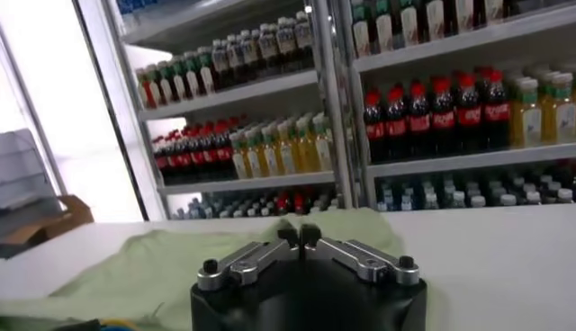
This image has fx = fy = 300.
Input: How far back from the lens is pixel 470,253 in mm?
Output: 372 millimetres.
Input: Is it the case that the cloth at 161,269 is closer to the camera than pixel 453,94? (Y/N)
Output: Y.
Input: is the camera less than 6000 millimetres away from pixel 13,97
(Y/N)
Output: Y.
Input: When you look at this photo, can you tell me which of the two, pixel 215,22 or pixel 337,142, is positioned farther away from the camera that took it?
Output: Pixel 215,22.
